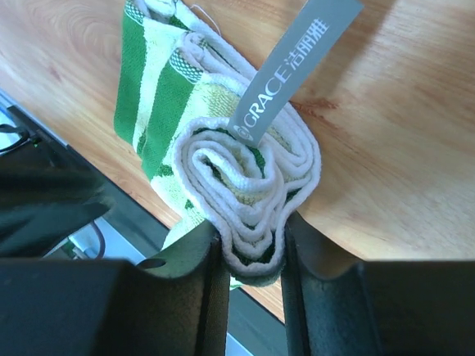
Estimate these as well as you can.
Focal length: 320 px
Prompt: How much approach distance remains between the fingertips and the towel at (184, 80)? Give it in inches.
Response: 1.0in

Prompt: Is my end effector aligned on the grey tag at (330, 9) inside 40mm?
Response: nope

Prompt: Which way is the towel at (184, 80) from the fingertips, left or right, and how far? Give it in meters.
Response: left by 0.028m

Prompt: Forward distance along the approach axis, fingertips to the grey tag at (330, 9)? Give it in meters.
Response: 0.008m

